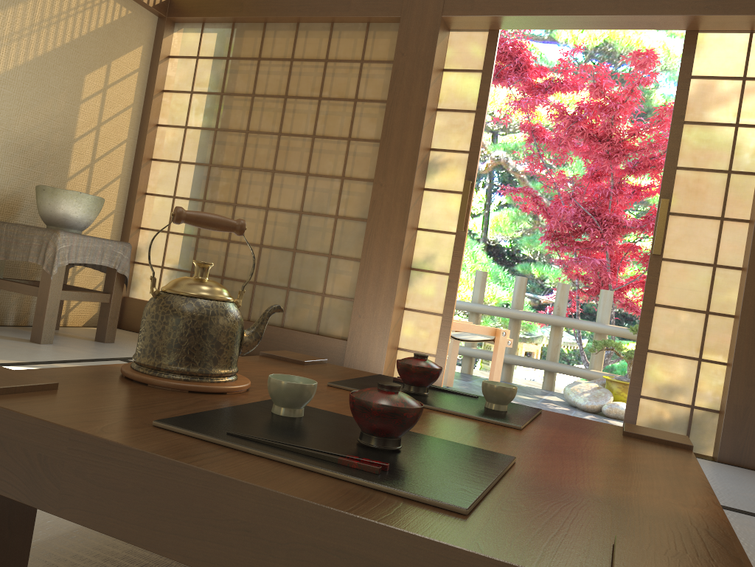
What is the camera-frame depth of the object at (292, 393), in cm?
97.3
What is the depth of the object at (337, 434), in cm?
86.8
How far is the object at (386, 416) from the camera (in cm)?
86.5
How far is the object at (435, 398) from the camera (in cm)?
140.8
